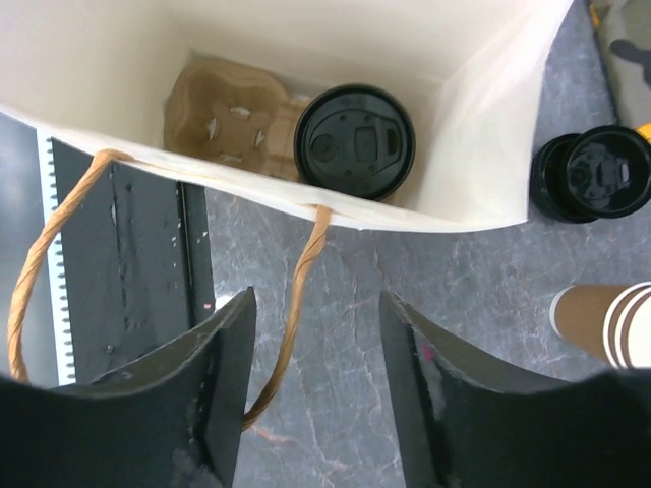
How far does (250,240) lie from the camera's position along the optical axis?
399 mm

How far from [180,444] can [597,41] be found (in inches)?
21.12

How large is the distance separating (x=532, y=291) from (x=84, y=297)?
1.501 ft

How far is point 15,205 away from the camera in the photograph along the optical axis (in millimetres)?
379

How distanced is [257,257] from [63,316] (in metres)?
0.196

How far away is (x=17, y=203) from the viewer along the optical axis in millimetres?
380

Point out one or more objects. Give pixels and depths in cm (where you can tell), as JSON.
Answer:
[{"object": "cardboard carrier", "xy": [229, 122], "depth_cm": 38.9}, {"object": "paper bag", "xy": [487, 122]}]

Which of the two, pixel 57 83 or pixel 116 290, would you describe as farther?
pixel 116 290

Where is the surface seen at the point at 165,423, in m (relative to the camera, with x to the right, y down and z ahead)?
(-0.026, 0.030, 0.065)

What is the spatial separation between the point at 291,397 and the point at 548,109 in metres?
0.407

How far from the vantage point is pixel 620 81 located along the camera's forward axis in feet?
1.329

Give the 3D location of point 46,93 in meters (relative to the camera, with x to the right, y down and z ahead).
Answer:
(-0.140, -0.077, 0.199)

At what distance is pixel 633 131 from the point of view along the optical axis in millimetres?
375

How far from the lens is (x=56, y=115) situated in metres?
0.207

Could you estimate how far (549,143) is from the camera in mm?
397

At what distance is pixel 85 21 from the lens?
215mm

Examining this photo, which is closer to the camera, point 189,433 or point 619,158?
point 189,433

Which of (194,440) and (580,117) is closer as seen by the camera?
(194,440)
